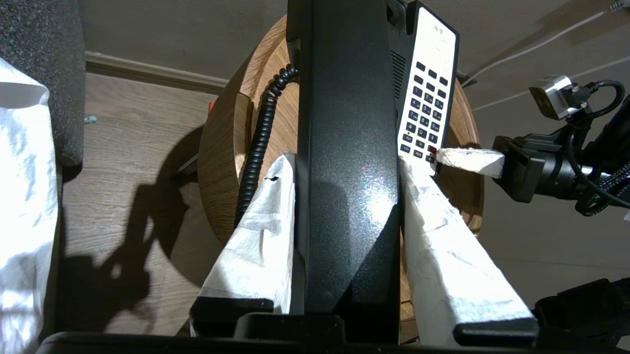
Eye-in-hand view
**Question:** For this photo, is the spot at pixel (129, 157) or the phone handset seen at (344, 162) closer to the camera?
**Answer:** The phone handset seen at (344, 162).

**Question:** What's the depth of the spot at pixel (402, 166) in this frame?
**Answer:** 4.1 inches.

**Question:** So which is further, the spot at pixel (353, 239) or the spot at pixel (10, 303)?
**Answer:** The spot at pixel (10, 303).

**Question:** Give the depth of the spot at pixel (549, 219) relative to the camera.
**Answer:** 35.4 inches.

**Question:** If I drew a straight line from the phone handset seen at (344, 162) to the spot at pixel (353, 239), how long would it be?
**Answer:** 0.9 inches.

